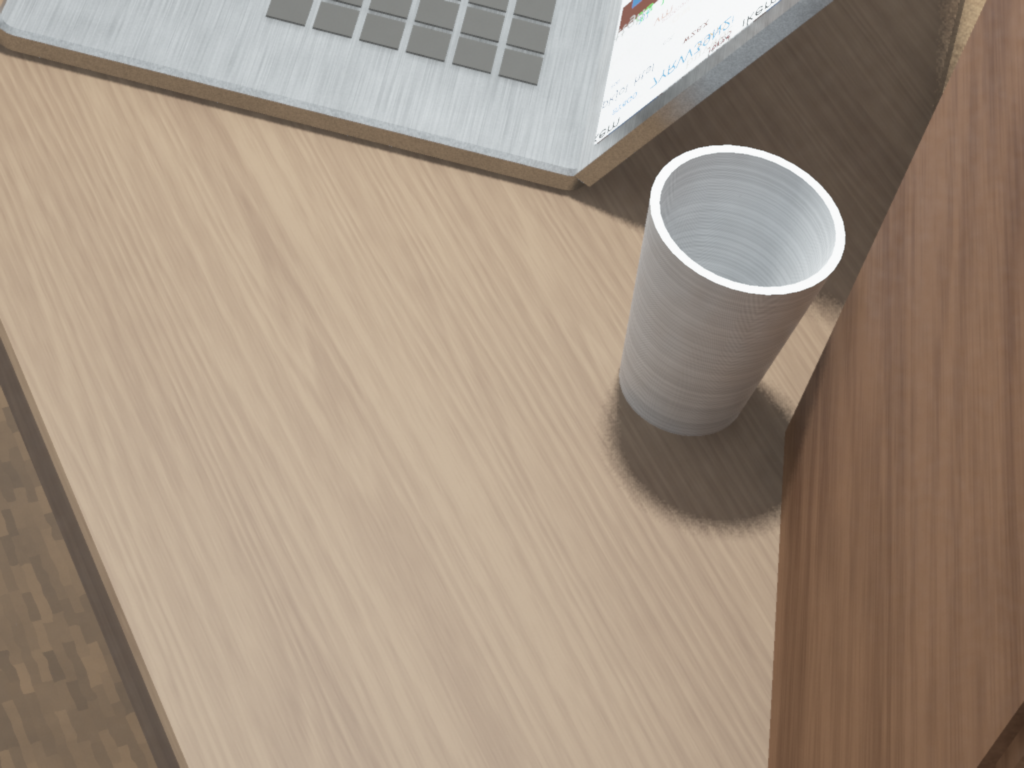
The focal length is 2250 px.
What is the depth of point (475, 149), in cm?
87.0
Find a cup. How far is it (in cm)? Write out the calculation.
Pixel: (706, 317)
Edges: (628, 402), (785, 161)
Size in the image = sqrt((785 - 628)^2 + (402 - 161)^2) = 288 px
Actual size: about 10.5 cm
Distance = focal length * actual size / size in the image = 2250 * 10.5 / 288 = 82.0 cm
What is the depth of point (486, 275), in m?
0.845
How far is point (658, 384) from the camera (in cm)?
79.5
